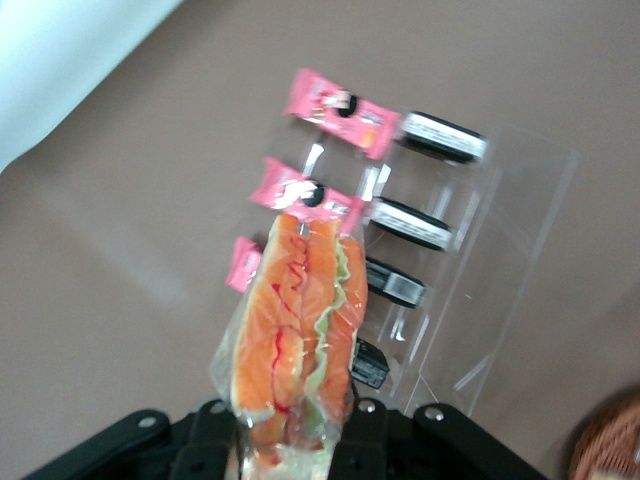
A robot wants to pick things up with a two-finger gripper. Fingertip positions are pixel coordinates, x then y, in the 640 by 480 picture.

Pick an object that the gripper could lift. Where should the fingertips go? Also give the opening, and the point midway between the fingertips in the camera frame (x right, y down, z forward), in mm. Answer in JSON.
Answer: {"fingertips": [[393, 246], [414, 199]], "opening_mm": 51, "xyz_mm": [80, -17, 386]}

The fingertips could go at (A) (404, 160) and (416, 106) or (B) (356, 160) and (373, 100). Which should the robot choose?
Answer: A

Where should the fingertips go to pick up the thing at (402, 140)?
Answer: [[425, 166], [443, 117]]

